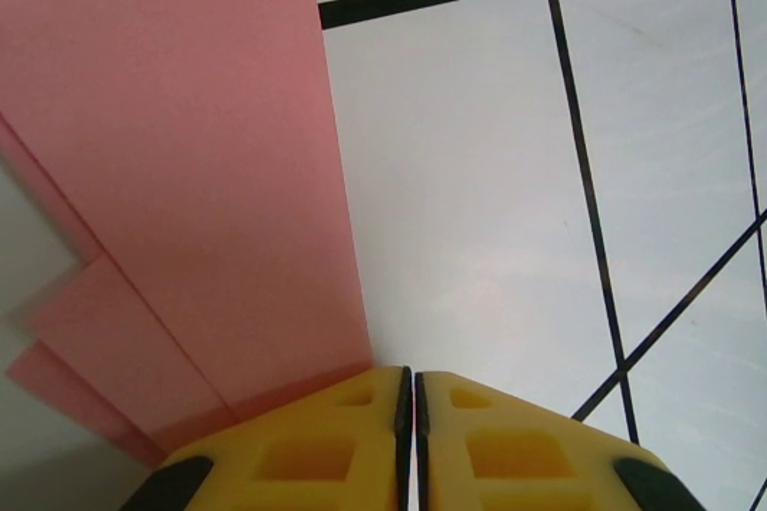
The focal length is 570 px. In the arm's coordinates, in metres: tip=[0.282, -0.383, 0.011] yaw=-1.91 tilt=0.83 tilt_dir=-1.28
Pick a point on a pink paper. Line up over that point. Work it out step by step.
Pink paper: at (38, 372)
Spot straight below the gripper: (392, 387)
Offset right in the picture: about -0.053 m
Offset up in the picture: about 0.014 m
Picture right, in the arm's axes = (cos(yaw), sin(yaw)) = (cos(-1.91), sin(-1.91)) = (-0.333, -0.943)
Picture up, in the arm's axes = (-sin(yaw), cos(yaw)) = (0.943, -0.333)
Move = offset right * picture right + offset up * picture up = -0.053 * (-0.333, -0.943) + 0.014 * (0.943, -0.333) = (0.031, 0.045) m
Target = tip + move = (0.282, -0.383) + (0.031, 0.045) = (0.313, -0.338) m
Distance to move = sqrt(0.031^2 + 0.045^2) = 0.055 m
Lined up before moving (within 0.02 m)? 0.055 >= 0.02, so no
